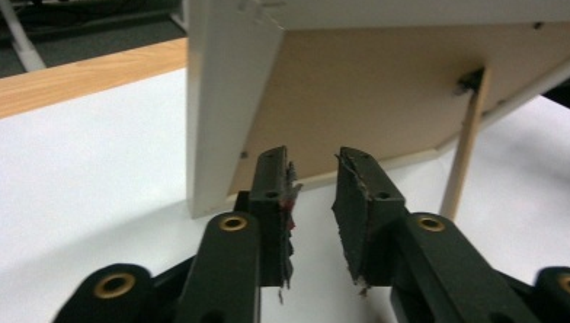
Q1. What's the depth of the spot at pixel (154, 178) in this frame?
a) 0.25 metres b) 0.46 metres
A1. a

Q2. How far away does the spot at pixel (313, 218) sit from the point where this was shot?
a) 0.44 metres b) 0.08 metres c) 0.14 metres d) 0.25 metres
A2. d

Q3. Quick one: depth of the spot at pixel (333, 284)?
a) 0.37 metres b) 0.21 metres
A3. b

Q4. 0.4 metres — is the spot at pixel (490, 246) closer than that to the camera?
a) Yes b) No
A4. a

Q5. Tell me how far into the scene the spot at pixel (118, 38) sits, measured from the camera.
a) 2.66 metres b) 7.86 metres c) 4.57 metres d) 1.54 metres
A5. d

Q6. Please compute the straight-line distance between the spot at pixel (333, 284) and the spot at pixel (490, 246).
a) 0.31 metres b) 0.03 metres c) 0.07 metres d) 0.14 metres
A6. d

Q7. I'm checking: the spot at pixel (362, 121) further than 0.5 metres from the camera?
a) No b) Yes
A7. a

